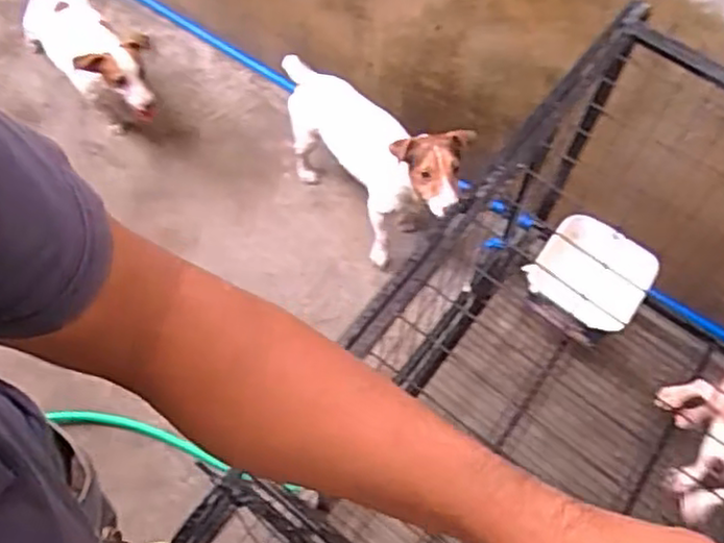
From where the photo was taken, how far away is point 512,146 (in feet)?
2.698

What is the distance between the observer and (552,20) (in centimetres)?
119.9

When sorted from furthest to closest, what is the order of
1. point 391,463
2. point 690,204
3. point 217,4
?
point 217,4
point 690,204
point 391,463

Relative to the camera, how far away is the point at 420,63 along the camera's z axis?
4.852ft

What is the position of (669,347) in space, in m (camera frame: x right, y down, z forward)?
(0.632, 0.152, 1.474)

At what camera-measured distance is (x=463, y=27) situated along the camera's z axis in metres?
1.334

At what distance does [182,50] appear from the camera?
5.980ft

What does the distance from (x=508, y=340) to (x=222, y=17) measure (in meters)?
1.057

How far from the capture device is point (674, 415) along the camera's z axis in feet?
4.407

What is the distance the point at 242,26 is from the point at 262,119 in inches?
9.19

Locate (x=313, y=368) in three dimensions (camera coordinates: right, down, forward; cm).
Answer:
(-2.5, 4.9, 37.4)

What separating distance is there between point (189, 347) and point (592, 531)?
219mm

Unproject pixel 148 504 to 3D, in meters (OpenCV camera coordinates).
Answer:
(-0.403, 0.437, 1.395)

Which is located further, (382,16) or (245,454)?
(382,16)

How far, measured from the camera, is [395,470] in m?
0.366

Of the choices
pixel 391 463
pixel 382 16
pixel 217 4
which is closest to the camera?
pixel 391 463

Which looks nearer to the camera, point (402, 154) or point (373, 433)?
point (373, 433)

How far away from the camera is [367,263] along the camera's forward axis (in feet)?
5.265

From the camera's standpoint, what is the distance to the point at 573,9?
1.152m

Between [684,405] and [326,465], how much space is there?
1.143 metres

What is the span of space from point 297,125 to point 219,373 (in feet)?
4.242

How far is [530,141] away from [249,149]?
1.082 meters
